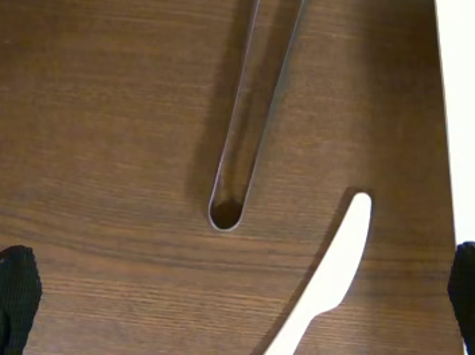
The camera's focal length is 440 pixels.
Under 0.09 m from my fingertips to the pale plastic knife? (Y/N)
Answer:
N
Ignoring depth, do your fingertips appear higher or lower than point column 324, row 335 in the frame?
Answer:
higher
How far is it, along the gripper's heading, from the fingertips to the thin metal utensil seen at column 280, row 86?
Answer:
roughly 0.212 m
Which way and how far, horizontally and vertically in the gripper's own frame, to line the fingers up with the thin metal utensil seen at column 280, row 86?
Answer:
right 0.023 m and down 0.045 m
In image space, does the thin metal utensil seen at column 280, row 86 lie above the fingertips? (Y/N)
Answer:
Y
